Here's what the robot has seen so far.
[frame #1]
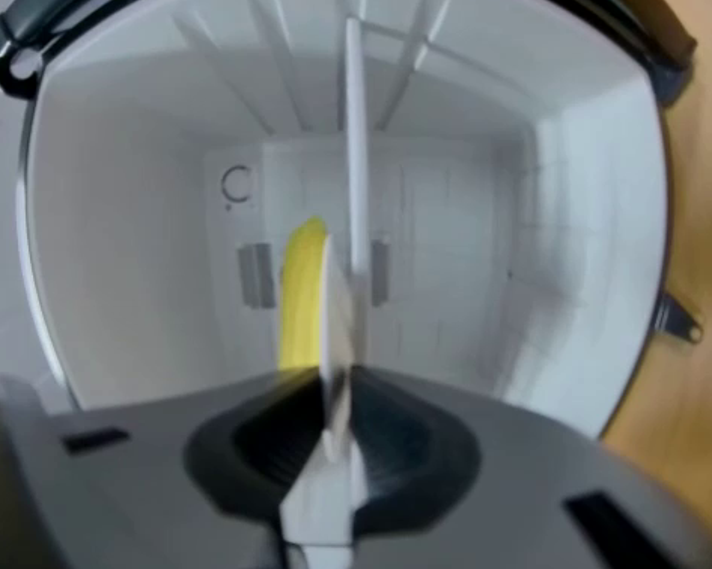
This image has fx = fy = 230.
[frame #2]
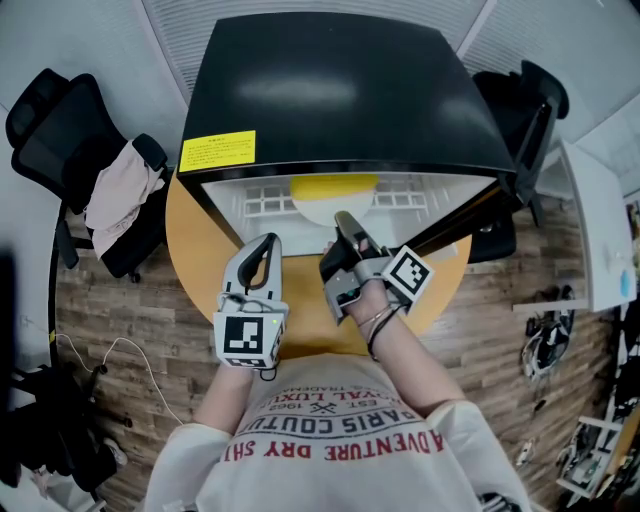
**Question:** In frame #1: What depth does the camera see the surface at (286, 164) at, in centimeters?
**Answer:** Depth: 23.1 cm.

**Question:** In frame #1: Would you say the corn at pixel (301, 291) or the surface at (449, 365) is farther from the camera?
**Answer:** It would be the surface at (449, 365).

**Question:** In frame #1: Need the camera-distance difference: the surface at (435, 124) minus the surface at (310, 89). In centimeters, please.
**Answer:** By about 6.4 cm.

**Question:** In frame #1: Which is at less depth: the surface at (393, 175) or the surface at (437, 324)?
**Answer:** Should be the surface at (393, 175).

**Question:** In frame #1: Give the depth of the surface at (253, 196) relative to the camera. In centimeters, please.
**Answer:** 23.9 cm.

